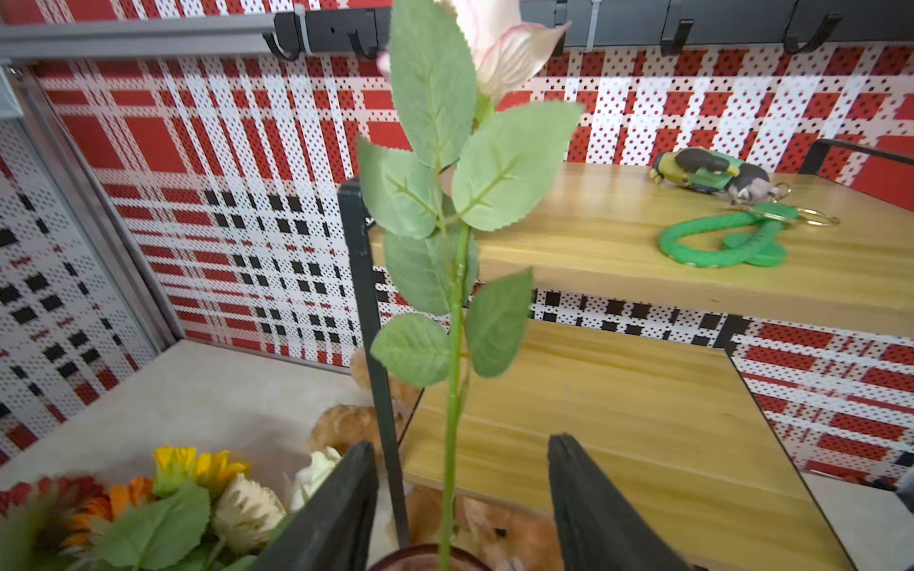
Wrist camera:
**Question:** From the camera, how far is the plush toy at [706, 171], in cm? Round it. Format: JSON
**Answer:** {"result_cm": 19}

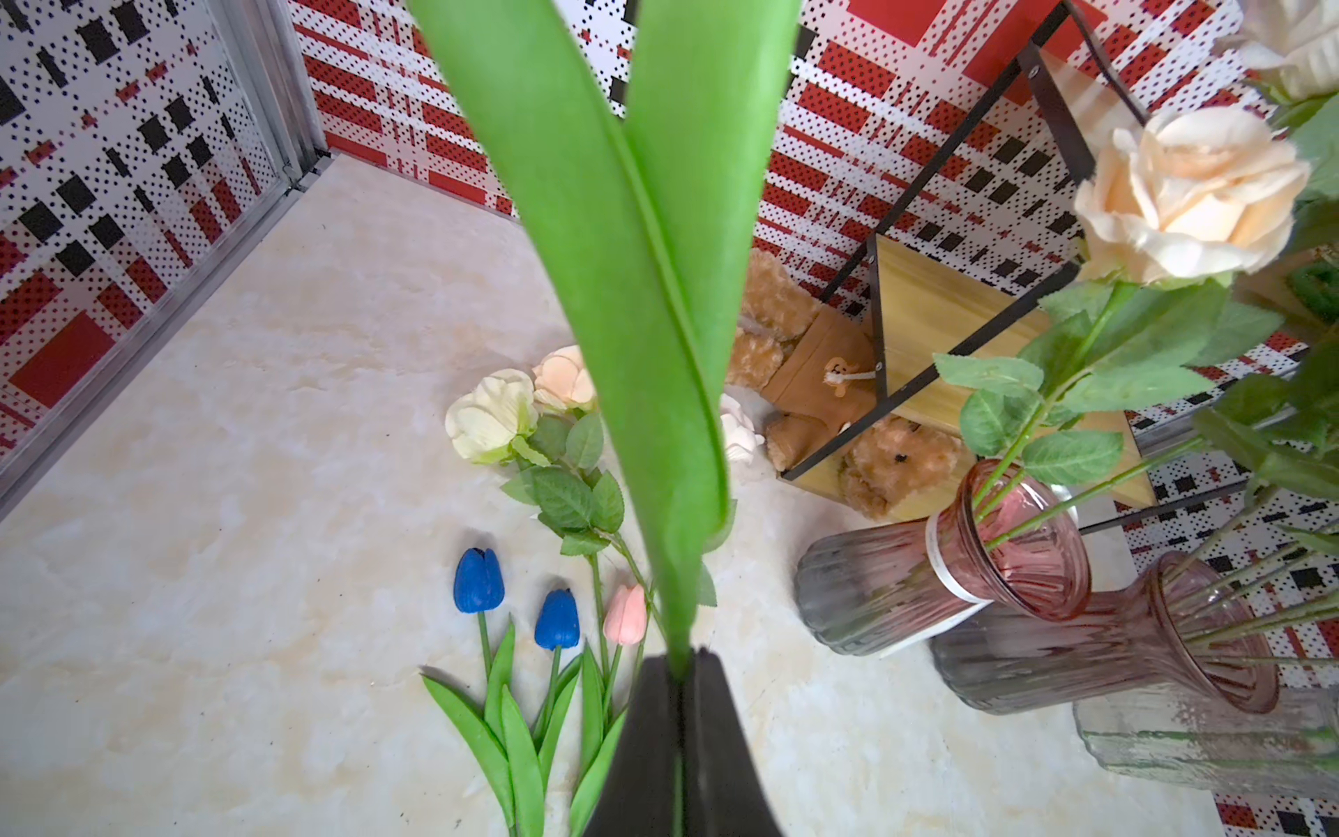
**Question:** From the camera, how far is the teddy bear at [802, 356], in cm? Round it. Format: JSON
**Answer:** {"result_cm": 49}

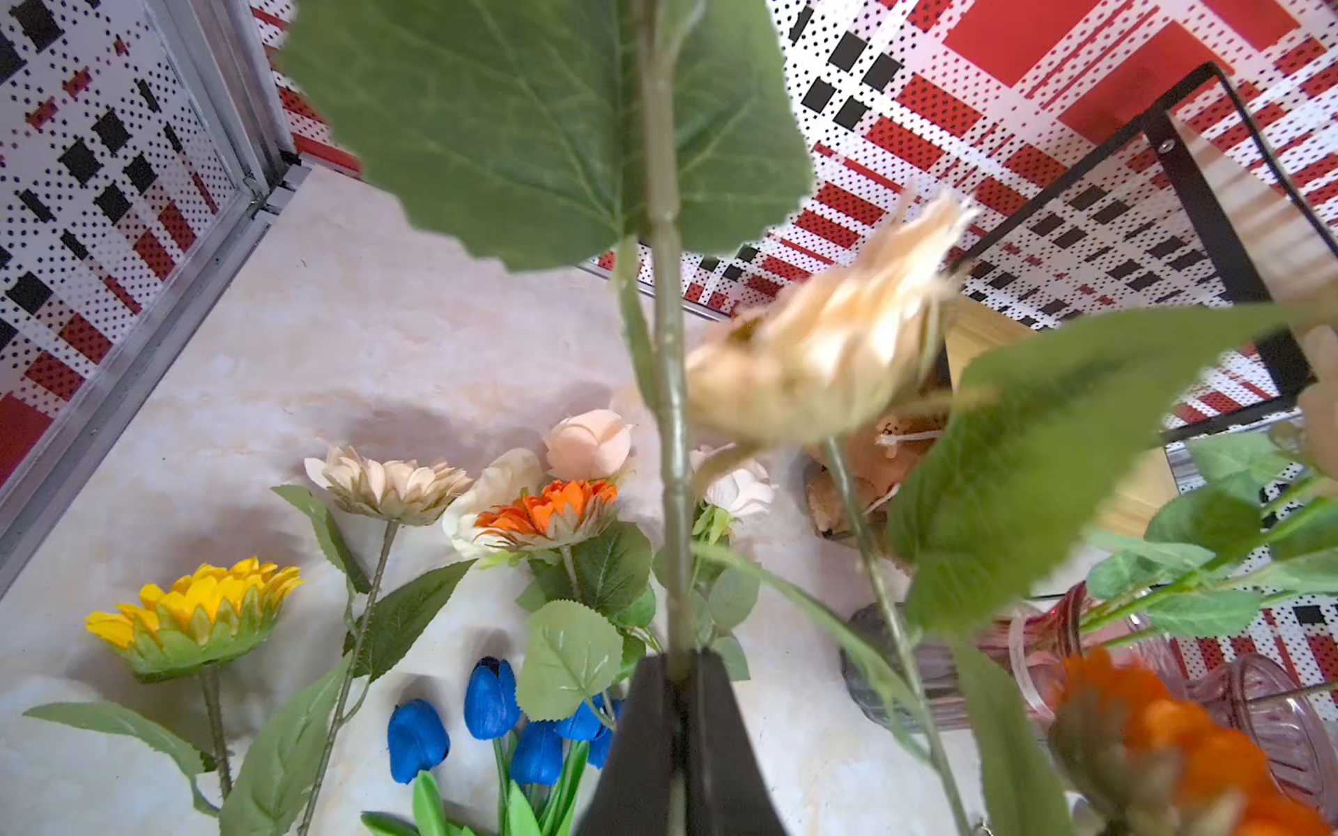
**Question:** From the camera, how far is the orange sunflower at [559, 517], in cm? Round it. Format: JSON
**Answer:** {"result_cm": 32}

